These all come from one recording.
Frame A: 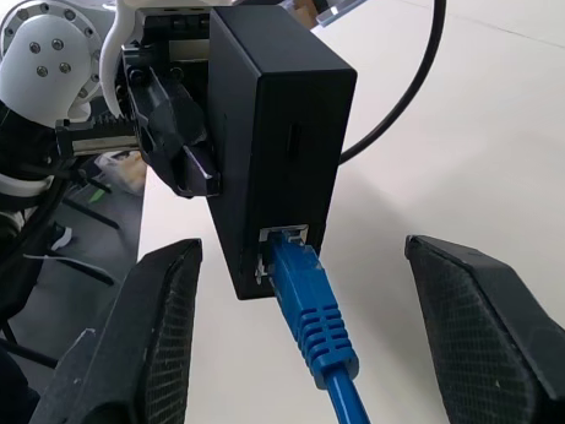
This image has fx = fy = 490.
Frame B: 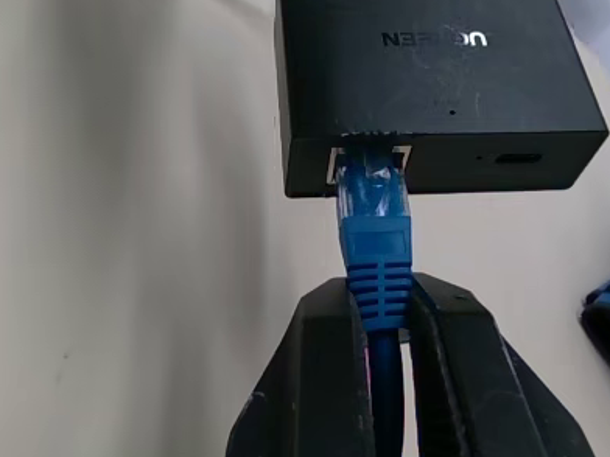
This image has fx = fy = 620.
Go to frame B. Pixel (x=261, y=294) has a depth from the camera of 20.1 cm.
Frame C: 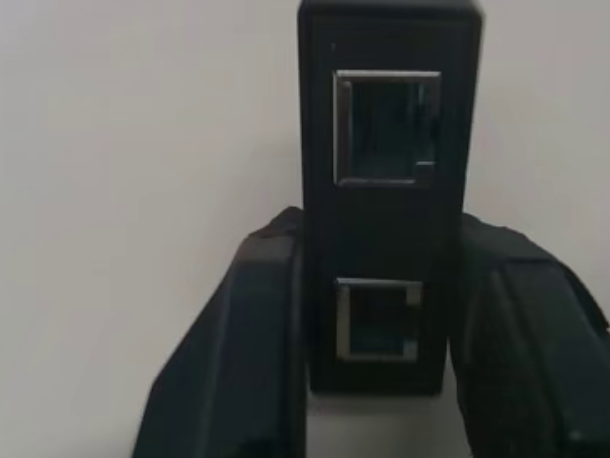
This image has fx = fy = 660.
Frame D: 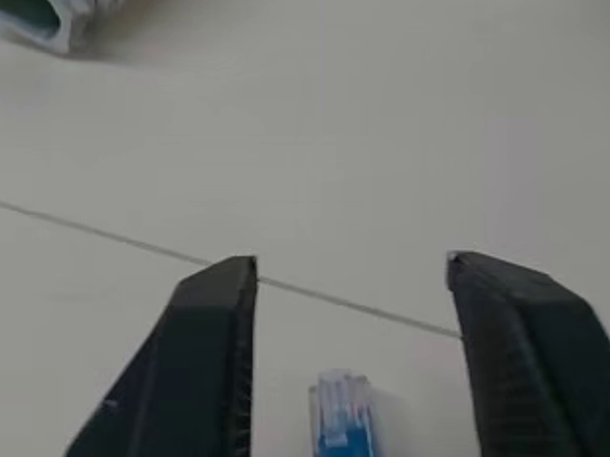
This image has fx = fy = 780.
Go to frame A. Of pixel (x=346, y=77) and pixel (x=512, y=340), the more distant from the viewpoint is pixel (x=346, y=77).
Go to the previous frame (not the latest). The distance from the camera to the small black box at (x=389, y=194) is 8.0 cm.
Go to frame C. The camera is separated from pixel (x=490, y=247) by 7.7 cm.
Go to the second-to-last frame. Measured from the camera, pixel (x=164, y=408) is 6.3 cm away.
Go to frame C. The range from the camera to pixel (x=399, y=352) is 8.9 cm.
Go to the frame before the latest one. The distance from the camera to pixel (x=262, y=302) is 6.9 cm.
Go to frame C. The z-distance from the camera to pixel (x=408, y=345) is 8.8 cm.
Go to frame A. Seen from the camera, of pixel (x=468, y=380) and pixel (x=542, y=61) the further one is pixel (x=542, y=61).
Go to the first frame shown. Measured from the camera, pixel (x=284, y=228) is 10.8 cm away.
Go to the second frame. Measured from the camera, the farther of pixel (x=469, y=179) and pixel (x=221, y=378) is pixel (x=221, y=378).
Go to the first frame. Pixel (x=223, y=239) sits 12.2 cm from the camera.
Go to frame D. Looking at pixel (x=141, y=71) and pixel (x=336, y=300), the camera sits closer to pixel (x=336, y=300).
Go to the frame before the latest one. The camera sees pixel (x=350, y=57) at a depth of 7.4 cm.
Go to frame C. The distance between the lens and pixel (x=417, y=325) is 8.7 cm.
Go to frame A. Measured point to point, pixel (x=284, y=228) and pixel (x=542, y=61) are 32.3 cm apart.
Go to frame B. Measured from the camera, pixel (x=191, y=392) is 16.5 cm away.
